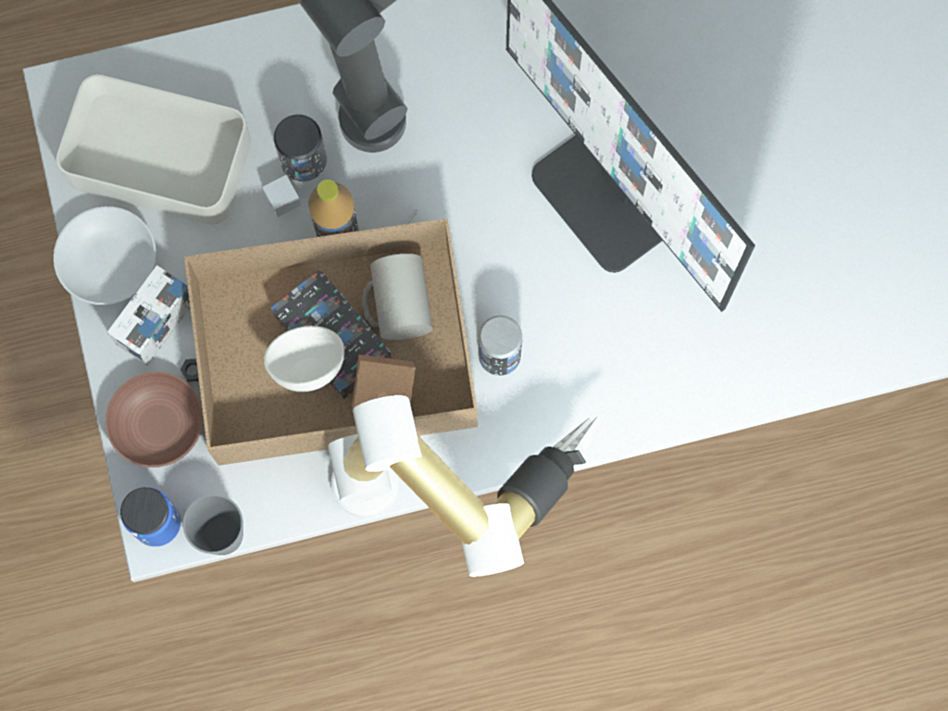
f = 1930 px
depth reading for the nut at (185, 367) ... 9.7 ft.
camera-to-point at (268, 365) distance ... 9.5 ft.
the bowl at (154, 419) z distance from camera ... 9.7 ft.
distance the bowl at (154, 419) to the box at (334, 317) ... 1.1 ft.
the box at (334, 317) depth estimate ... 9.6 ft.
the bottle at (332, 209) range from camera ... 9.4 ft.
